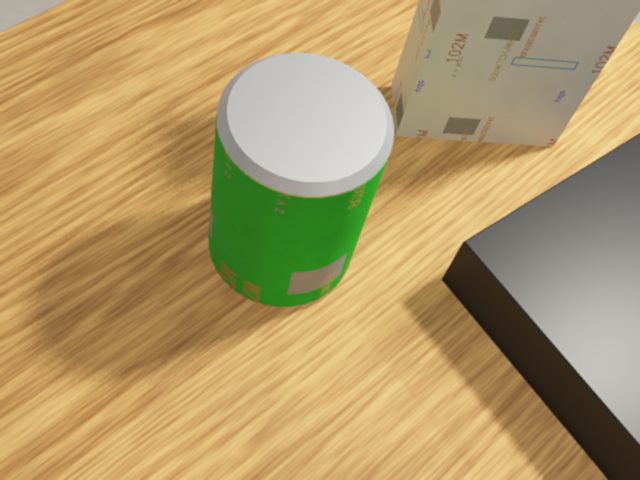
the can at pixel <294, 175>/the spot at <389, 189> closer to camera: The can at pixel <294, 175>
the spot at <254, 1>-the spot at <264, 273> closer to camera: The spot at <264, 273>
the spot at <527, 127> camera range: 0.49 m
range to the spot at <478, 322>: 0.44 m
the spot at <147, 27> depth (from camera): 0.51 m
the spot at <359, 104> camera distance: 0.36 m
